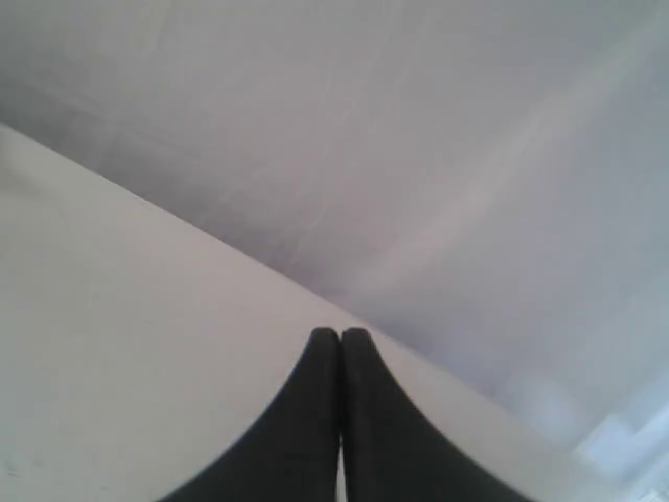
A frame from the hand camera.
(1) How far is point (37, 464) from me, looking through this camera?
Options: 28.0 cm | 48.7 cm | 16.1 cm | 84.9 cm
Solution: 28.0 cm
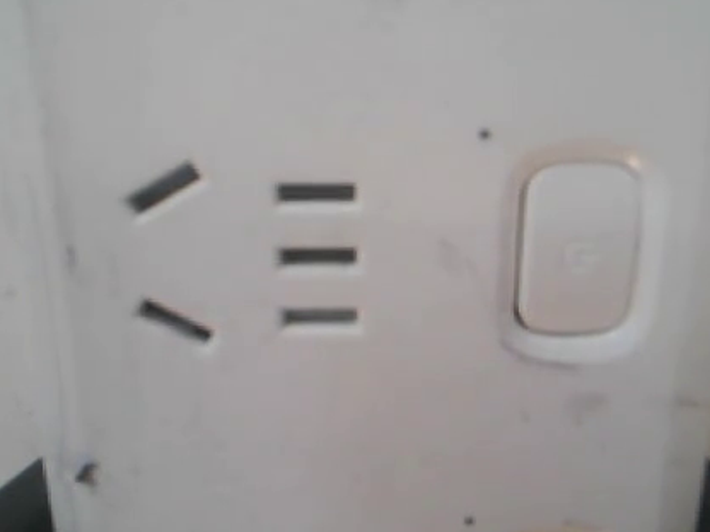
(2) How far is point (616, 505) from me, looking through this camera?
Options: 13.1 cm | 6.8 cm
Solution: 6.8 cm
